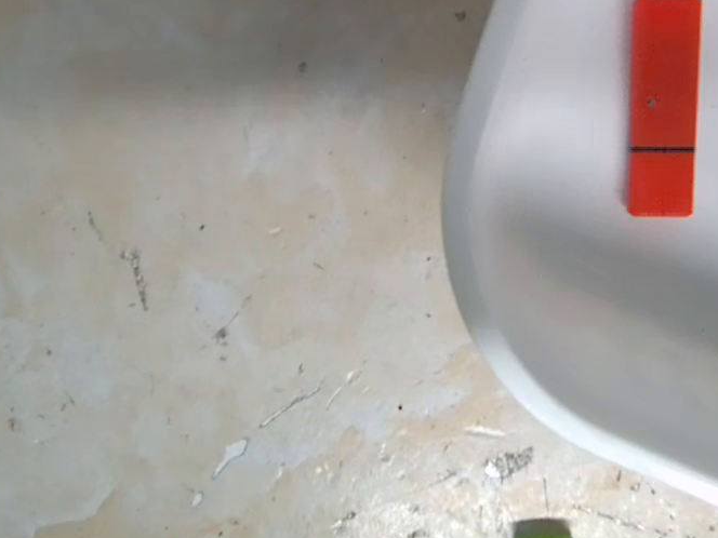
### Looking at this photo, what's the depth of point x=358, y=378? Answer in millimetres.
215 mm.

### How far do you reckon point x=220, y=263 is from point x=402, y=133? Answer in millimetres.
61 mm.

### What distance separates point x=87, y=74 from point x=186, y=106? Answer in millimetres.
27 mm.

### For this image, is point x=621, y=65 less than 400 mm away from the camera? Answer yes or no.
Yes.

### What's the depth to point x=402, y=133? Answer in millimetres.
198 mm.

